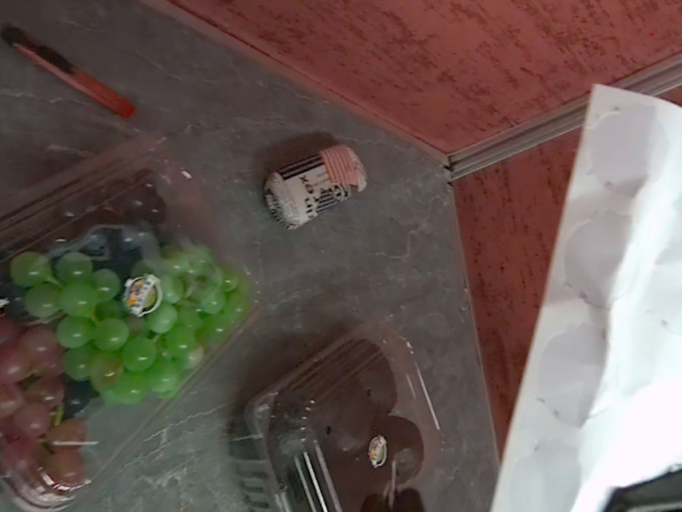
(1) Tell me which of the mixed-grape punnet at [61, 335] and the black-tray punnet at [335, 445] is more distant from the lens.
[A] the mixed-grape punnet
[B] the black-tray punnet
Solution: B
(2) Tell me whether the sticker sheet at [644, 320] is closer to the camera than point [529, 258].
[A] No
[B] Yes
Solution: B
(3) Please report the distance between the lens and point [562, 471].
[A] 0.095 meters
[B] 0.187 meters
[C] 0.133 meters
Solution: C
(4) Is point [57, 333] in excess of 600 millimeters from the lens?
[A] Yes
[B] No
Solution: B
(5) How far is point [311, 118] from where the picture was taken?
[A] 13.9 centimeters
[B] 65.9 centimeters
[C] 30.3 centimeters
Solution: B
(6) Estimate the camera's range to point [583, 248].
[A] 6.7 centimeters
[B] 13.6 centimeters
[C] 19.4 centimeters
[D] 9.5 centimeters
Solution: B
